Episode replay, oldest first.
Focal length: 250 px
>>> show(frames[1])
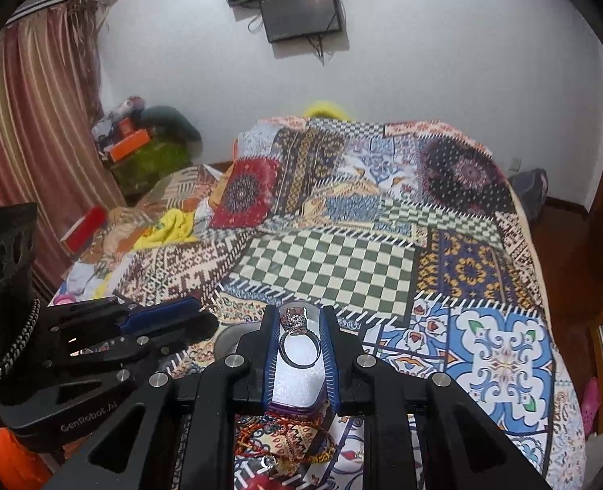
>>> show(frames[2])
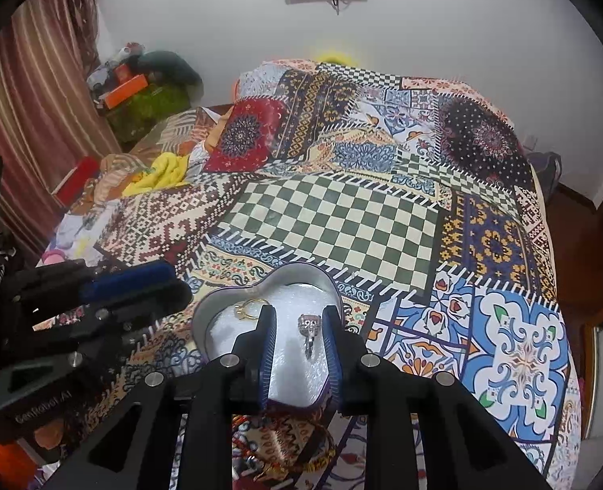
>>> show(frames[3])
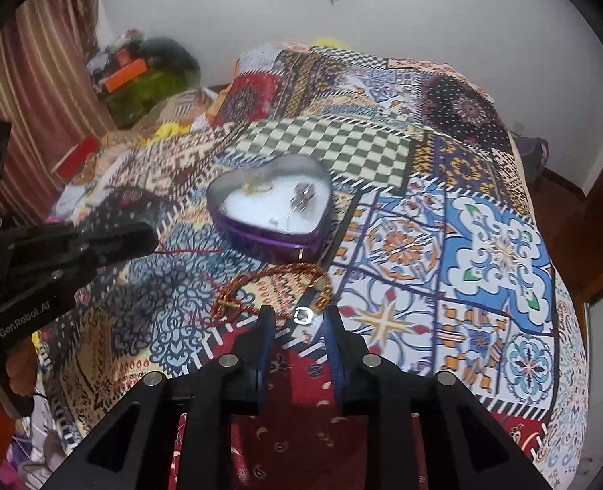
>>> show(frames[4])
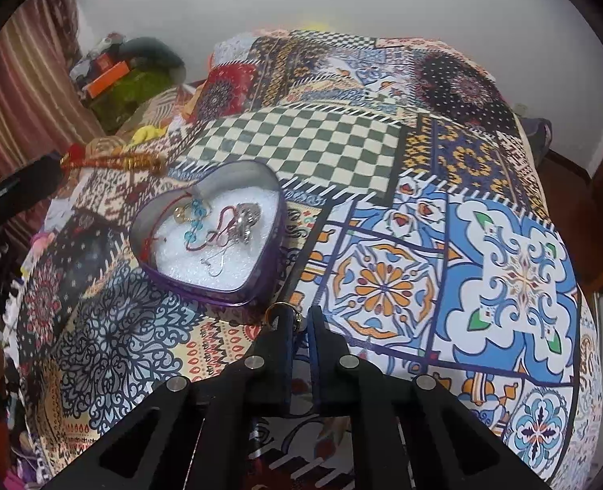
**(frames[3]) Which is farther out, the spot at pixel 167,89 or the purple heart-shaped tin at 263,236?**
the spot at pixel 167,89

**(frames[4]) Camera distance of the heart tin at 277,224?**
4.9 inches

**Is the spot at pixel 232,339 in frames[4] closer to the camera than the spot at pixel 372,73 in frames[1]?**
yes

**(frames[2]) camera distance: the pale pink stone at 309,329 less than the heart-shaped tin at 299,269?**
yes

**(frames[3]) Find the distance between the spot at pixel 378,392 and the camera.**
2.5 inches

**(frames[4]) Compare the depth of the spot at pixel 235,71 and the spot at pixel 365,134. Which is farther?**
the spot at pixel 235,71

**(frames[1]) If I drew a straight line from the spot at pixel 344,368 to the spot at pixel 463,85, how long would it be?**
58.3 inches

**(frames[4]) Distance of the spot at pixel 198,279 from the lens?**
4.6 inches

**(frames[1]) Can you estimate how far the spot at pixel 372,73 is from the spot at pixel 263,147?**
35.8 inches

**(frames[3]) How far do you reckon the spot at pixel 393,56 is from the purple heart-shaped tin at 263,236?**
55.9 inches

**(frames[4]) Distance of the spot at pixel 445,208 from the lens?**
6.1 inches

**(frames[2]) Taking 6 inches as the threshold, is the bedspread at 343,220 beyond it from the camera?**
yes

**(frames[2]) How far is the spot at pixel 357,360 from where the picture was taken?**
3.1 inches

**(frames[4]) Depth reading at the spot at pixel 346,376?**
2.8 inches

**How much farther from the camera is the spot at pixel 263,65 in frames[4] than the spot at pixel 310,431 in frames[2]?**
13.0 inches

